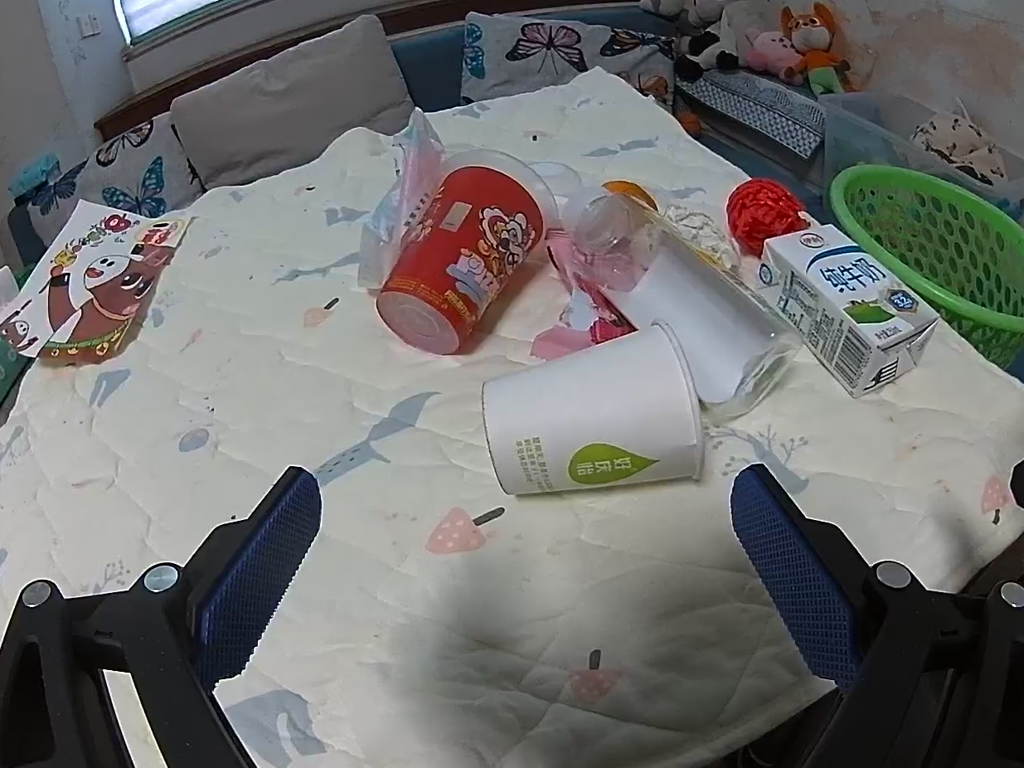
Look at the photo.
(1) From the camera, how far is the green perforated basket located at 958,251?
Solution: Roughly 422mm.
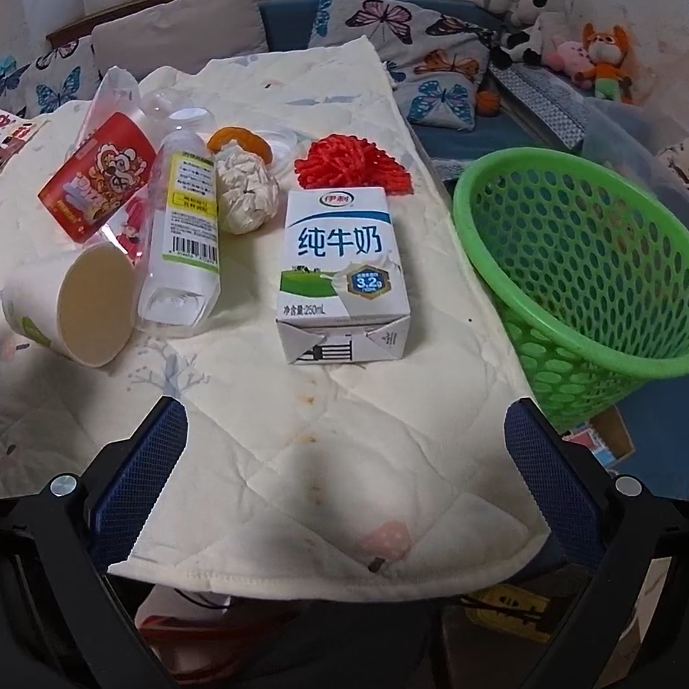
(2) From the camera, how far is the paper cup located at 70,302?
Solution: Roughly 174mm.
